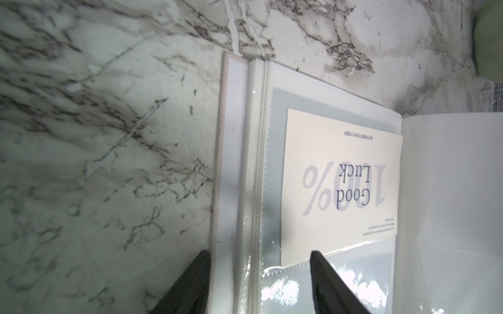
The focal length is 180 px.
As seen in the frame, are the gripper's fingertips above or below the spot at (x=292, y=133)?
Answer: Below
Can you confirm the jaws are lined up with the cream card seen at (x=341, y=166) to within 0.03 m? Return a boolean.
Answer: False
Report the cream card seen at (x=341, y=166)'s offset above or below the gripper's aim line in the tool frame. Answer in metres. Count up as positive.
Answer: 0.027
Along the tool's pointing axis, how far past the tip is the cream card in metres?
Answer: 0.050
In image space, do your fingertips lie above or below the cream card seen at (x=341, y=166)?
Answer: Below
